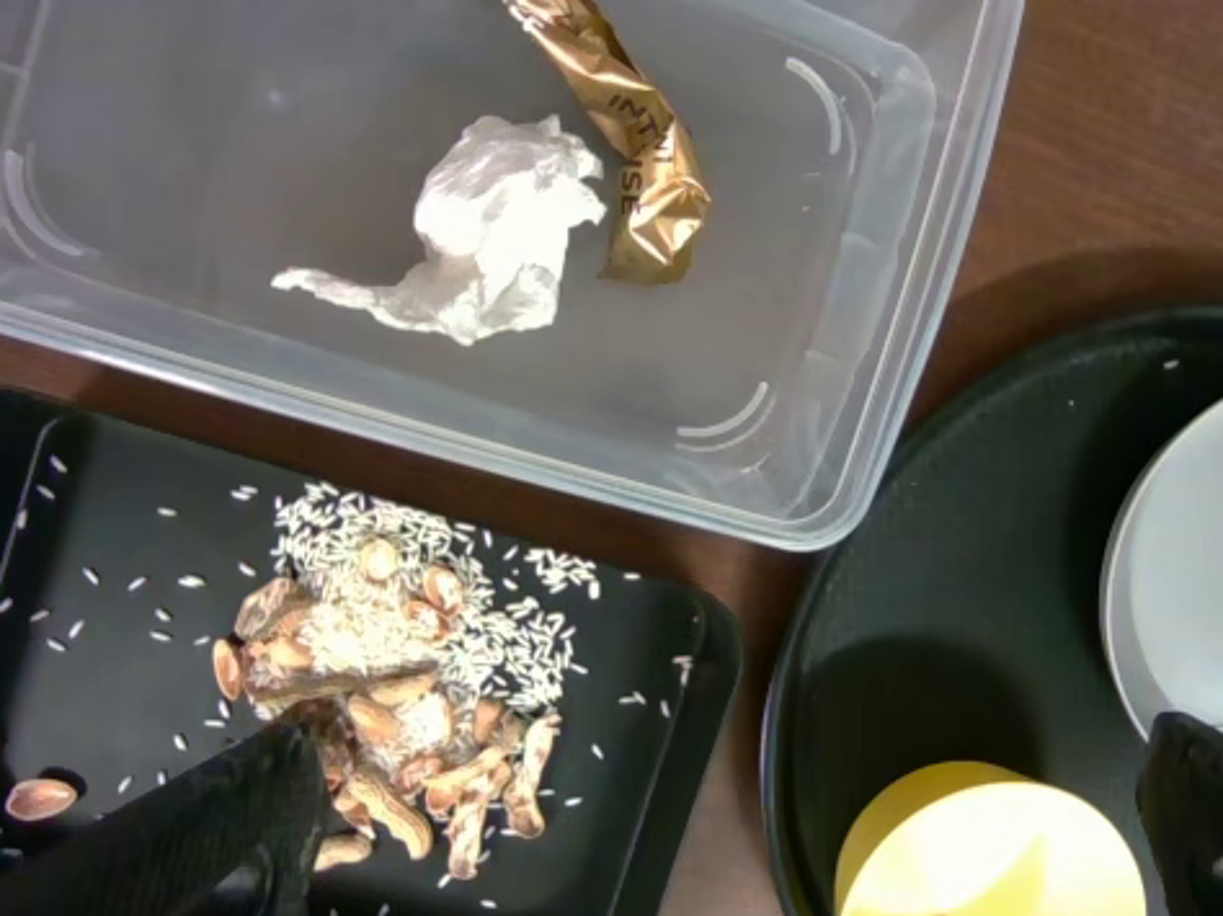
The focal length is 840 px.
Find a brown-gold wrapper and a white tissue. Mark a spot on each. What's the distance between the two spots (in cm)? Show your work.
Brown-gold wrapper: pixel (654, 228), depth ≈ 28.9 cm
White tissue: pixel (507, 197), depth ≈ 26.1 cm
Difference across the image ≈ 4.3 cm
Depth difference = 28.9 - 26.1 = 2.8 cm
Total distance = √(difference across the image² + depth difference²) = √(4.3² + 2.8²) = 5.1 cm
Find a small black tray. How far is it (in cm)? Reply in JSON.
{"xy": [86, 708], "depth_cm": 30.6}
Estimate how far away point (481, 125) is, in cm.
27.3
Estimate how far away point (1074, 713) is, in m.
0.36
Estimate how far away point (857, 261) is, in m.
0.33
